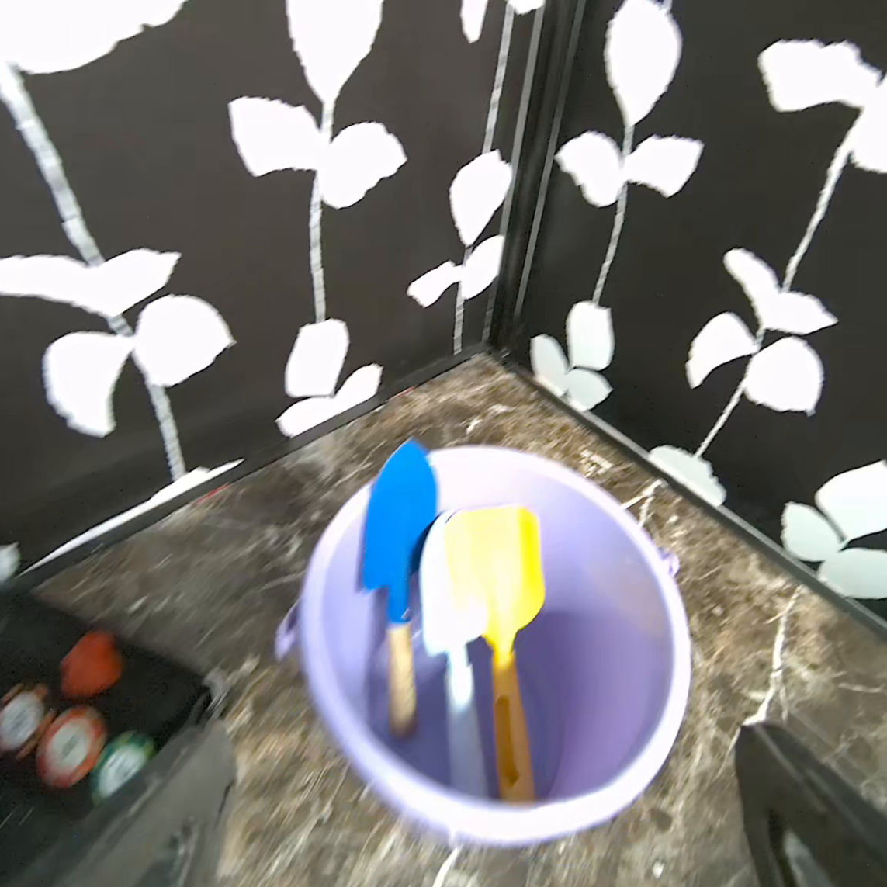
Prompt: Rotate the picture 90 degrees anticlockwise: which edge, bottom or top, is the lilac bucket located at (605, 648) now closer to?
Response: top

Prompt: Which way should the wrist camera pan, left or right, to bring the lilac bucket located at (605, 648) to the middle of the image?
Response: right

